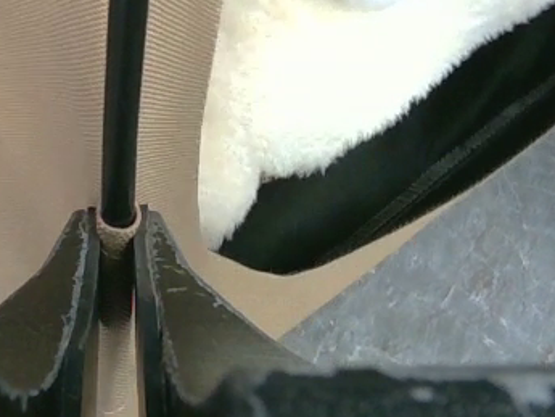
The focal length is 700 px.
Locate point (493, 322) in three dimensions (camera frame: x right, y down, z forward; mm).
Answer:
(94, 50, 348)

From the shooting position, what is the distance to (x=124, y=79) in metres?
0.102

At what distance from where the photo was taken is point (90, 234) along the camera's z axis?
0.120 meters

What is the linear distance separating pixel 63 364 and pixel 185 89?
2.82 inches

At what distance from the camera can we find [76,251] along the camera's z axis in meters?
0.111

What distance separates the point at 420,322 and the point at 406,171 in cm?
7.0

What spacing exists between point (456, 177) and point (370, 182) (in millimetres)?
42

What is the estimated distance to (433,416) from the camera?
35 mm

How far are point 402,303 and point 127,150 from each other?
0.816ft

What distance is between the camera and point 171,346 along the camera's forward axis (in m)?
0.079

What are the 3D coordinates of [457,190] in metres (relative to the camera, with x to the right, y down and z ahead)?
(0.082, -0.009, 0.352)

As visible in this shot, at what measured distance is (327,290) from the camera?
0.982ft

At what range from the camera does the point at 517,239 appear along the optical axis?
362 mm

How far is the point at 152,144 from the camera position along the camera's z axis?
0.447ft

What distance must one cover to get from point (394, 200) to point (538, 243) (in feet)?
0.238

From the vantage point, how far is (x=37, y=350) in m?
0.074

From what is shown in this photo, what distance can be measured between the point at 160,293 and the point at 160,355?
0.78 inches

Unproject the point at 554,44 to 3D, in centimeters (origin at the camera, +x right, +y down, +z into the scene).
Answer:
(13.6, -8.4, 37.9)
